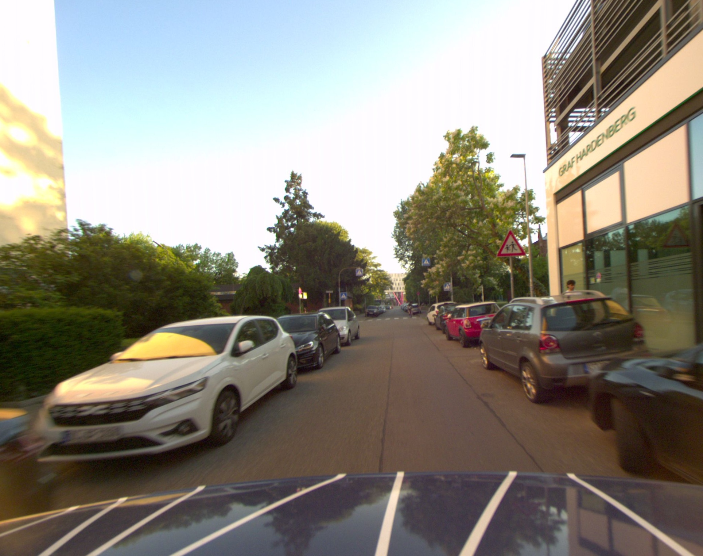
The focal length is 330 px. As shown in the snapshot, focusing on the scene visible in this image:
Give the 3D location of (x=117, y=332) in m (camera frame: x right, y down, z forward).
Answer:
(-5.32, 1.33, 8.57)

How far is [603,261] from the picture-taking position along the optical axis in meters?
34.9

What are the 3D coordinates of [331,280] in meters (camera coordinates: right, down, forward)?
(-2.12, 0.40, 42.05)

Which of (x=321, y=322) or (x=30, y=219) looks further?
(x=30, y=219)

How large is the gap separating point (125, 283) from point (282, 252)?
115 ft

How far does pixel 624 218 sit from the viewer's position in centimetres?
701

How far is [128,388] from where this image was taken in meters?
3.94

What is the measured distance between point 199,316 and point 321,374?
6.59 m

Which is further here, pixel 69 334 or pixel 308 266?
pixel 308 266

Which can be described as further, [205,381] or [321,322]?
[321,322]

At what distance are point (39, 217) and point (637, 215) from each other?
2097cm

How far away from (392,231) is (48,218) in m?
38.9

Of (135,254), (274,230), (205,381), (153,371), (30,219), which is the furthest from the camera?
(274,230)

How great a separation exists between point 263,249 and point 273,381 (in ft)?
140

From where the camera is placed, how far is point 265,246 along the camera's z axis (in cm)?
4690

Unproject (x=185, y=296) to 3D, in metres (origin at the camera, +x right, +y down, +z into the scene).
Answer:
(-5.41, 0.68, 12.07)

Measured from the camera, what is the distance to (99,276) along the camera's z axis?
1069 cm

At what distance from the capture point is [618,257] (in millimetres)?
31989

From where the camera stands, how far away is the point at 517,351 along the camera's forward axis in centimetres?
476

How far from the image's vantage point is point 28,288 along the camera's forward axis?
9.08m

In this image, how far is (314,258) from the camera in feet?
144

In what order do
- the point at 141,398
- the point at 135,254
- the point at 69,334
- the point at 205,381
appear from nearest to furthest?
the point at 141,398
the point at 205,381
the point at 69,334
the point at 135,254

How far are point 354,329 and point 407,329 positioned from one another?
6889 millimetres
